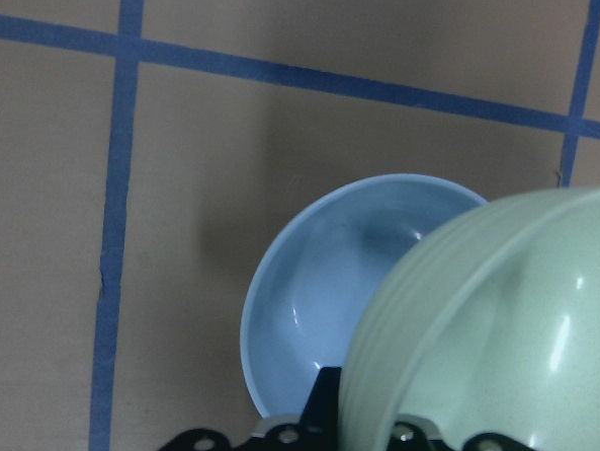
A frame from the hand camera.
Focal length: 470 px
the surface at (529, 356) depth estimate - 0.177 m.
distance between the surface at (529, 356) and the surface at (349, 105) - 0.140 m.
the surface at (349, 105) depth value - 0.237 m.
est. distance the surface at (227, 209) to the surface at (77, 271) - 0.076 m.
